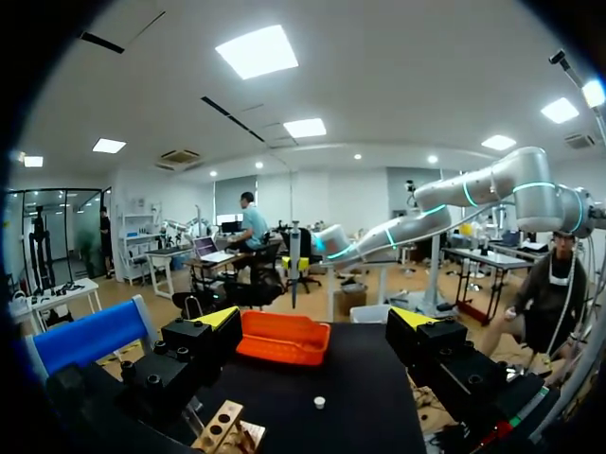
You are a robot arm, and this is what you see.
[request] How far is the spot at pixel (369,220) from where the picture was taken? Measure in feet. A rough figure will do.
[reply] 17 ft
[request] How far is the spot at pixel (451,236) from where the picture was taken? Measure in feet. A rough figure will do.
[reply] 13 ft
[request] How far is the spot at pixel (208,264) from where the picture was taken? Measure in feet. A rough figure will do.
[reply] 6 ft
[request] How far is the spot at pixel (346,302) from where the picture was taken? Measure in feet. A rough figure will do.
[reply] 7 ft
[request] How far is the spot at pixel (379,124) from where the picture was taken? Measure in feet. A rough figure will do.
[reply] 9 ft
